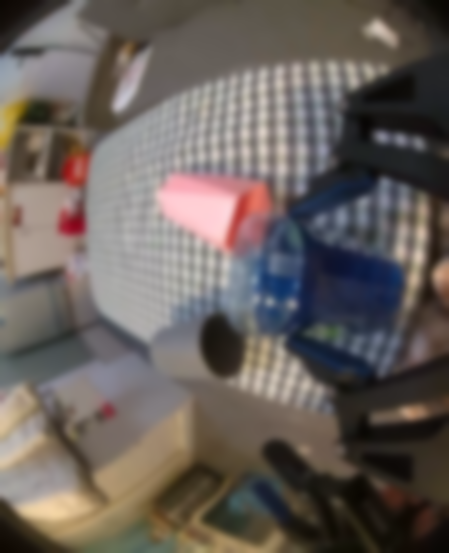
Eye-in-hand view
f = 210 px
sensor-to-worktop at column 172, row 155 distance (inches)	9.2
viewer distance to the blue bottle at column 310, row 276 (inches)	3.4
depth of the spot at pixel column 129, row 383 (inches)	44.5
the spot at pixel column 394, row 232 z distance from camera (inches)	5.4
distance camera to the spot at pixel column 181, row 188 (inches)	6.9
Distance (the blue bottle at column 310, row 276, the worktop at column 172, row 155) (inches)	9.5
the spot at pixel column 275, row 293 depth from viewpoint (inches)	3.6
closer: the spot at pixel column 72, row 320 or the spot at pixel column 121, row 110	spot at pixel column 121, row 110
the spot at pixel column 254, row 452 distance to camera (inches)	40.3
